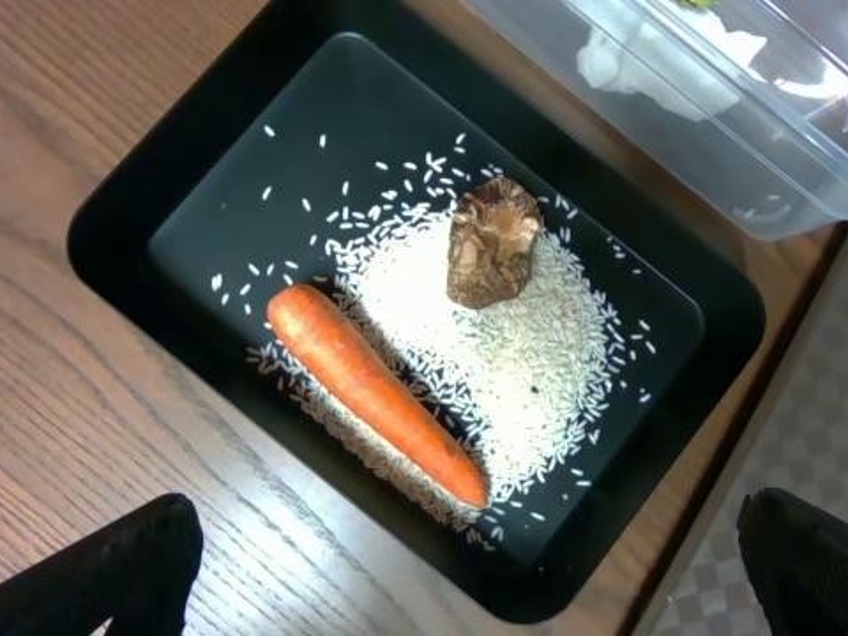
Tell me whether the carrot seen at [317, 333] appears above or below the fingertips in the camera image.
Above.
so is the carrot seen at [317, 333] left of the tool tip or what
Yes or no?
Yes.
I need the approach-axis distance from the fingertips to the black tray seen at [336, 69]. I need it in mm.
Approximately 251 mm.
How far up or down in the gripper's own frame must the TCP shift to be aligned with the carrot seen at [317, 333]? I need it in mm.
45 mm down.
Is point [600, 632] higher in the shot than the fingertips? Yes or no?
No.
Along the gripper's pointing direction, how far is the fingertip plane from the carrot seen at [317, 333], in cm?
Approximately 15 cm.
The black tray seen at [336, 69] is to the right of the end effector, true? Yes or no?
No.
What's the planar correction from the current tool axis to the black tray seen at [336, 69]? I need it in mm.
70 mm to the left; 58 mm up.
